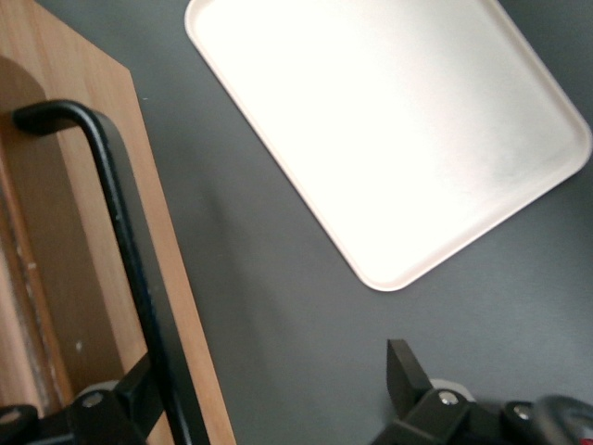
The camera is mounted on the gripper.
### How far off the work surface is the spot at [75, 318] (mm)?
269 mm

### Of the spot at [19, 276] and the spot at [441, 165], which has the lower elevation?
the spot at [441, 165]

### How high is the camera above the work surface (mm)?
391 mm

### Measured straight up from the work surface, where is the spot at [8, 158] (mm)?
276 mm

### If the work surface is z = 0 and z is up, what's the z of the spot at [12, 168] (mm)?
276 mm

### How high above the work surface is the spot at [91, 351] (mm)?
266 mm

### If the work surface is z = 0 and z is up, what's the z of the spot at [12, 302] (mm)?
289 mm

